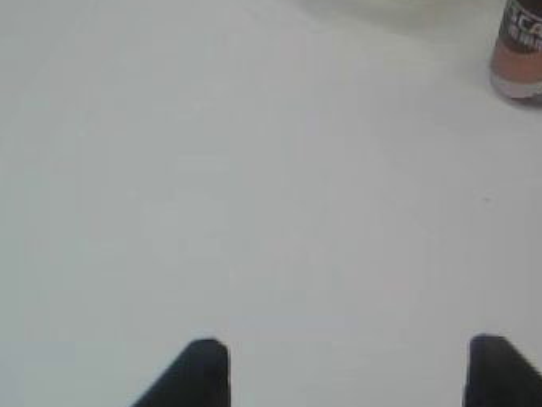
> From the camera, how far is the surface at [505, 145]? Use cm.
46.0 cm
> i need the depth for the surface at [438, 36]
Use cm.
52.1 cm
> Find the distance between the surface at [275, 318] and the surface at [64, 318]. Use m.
0.103 m
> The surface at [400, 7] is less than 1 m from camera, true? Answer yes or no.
yes
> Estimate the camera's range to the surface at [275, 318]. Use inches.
15.6 in
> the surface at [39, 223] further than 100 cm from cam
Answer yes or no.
no
